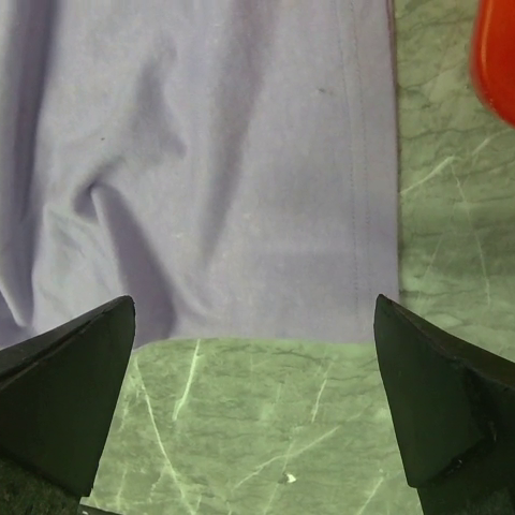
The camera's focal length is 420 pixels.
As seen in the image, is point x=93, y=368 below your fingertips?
Yes.
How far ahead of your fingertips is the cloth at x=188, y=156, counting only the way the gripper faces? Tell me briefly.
The along-axis distance from the fingertips to the cloth at x=188, y=156 works out to 90mm.
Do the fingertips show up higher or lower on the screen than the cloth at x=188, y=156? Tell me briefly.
The fingertips are lower in the picture.
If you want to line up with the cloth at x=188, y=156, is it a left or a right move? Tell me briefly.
Relative to the gripper, the cloth at x=188, y=156 is on the left.
